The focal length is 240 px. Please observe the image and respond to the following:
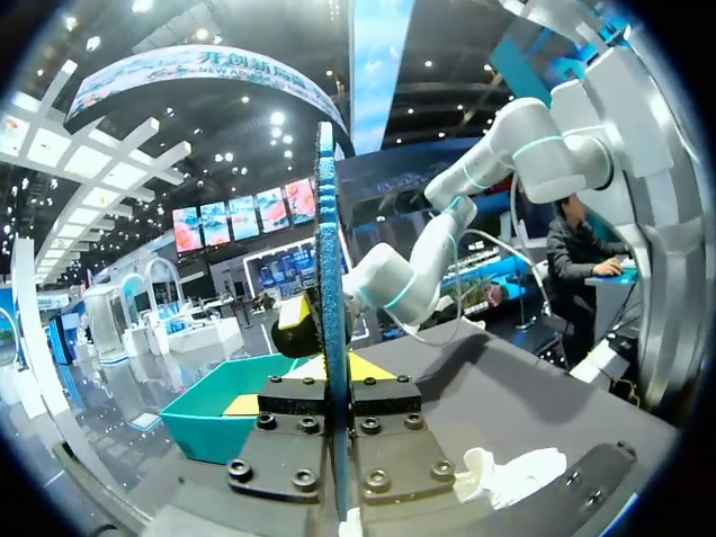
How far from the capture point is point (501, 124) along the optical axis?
0.310 meters

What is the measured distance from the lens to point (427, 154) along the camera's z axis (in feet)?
8.303

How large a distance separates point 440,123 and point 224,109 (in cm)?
550.0

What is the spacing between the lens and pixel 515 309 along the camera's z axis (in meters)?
2.530

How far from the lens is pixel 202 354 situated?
4387 millimetres

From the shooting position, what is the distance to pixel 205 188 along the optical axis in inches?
222.80

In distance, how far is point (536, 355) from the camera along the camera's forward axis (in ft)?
4.789

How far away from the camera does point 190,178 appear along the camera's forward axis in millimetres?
4985

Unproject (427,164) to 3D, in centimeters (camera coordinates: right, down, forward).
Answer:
(81.6, -121.0, 252.6)

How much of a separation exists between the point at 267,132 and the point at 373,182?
3830 mm

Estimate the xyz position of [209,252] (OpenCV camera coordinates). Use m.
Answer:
(-4.208, -0.451, 5.851)

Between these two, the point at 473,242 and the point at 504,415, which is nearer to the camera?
the point at 504,415

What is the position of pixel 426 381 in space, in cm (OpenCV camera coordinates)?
(18.5, 30.2, 57.3)

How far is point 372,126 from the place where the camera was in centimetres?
488.0

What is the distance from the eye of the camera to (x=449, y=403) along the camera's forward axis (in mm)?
442

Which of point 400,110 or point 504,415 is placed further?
point 400,110

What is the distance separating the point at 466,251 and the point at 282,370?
2.572 m

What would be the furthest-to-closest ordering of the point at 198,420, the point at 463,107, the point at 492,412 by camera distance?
the point at 463,107
the point at 492,412
the point at 198,420

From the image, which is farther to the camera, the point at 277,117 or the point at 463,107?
the point at 463,107

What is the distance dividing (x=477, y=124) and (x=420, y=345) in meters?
7.441

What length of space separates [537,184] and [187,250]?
745.2cm

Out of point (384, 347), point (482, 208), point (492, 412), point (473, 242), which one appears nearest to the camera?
point (492, 412)

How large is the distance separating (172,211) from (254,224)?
2.912 meters
